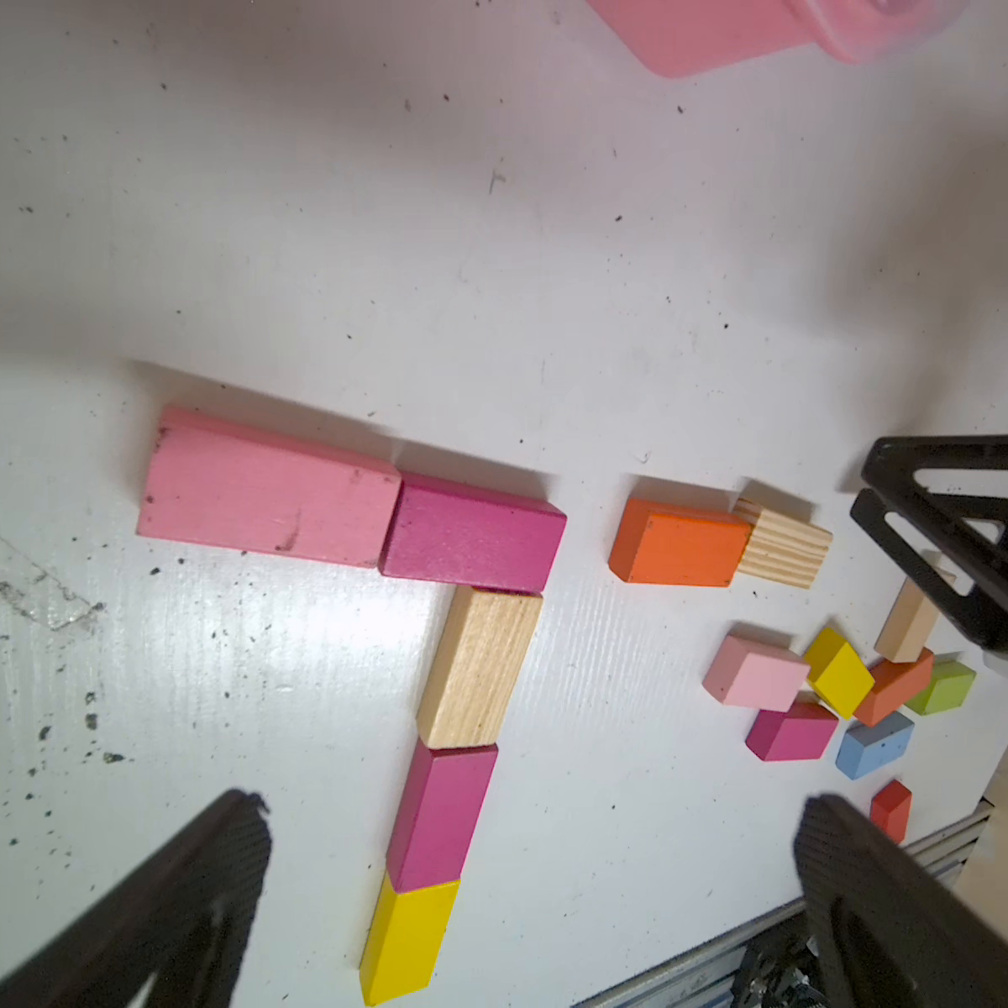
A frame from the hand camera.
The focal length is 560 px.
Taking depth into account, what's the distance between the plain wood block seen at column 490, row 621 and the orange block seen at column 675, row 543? 3.2 inches
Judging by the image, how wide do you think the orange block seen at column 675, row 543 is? 1.2 inches
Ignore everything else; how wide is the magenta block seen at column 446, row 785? 1.2 inches
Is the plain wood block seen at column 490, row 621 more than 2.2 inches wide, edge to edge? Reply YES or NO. NO
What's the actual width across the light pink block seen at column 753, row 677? 1.3 inches
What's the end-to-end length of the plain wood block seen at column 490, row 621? 2.4 inches
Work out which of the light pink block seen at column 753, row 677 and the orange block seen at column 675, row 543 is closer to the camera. the orange block
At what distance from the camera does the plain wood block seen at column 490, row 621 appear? 7.8 inches
